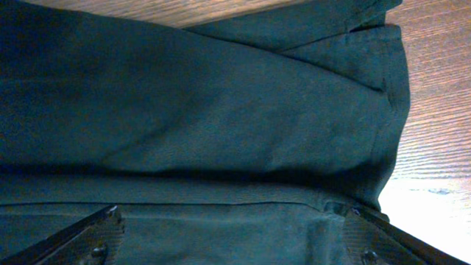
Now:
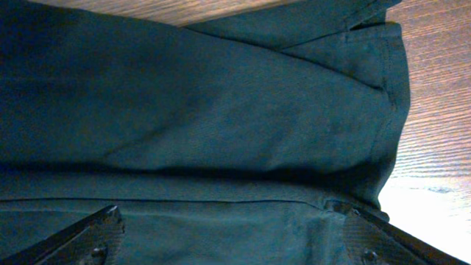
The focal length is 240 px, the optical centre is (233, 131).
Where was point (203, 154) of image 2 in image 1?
[203, 156]
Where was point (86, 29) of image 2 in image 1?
[87, 31]
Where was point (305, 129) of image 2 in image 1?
[305, 131]
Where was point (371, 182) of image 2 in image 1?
[371, 183]
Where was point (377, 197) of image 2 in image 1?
[377, 199]
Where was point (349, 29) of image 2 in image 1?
[348, 31]
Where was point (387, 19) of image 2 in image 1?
[387, 21]
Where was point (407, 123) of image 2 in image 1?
[407, 124]
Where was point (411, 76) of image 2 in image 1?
[411, 77]
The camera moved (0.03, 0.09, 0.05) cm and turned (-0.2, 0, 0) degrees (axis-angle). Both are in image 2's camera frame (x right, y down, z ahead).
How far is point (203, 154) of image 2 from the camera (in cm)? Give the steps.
Same point in image 1: (203, 156)
Lens distortion: small
Without the rotation = (203, 156) rotated by (0.2, 0, 0) degrees = (203, 155)
Disparity in y = 155 - 154 = 1 px, too small to triangulate
Depth ~ 20.9 cm
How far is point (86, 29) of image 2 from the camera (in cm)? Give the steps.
Same point in image 1: (87, 31)
Lens distortion: small
Without the rotation = (87, 31) rotated by (0.2, 0, 0) degrees = (87, 30)
Disparity in x = 87 - 86 = 1 px, too small to triangulate
Depth ~ 20.4 cm
